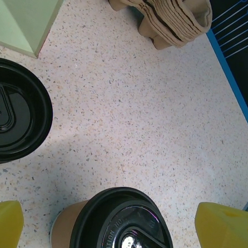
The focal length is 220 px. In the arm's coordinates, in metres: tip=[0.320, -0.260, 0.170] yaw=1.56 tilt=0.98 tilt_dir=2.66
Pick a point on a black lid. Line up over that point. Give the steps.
Black lid: at (122, 234)
Where the gripper would land: (20, 213)
Gap right in the picture: about 0.048 m
Gap up in the picture: about -0.014 m
Picture right, in the arm's axes = (cos(yaw), sin(yaw)) = (cos(1.56), sin(1.56)) = (0.011, 1.000)
Picture up, in the arm's axes = (-sin(yaw), cos(yaw)) = (-1.000, 0.011)
Move = gap right * picture right + gap up * picture up = 0.048 * (0.011, 1.000) + (-0.014) * (-1.000, 0.011) = (0.015, 0.048) m
New position = tip + move = (0.320, -0.260) + (0.015, 0.048) = (0.335, -0.212) m
Distance to move = sqrt(0.015^2 + 0.048^2) = 0.050 m
Lined up already (within 0.02 m)? 0.050 >= 0.02, so no
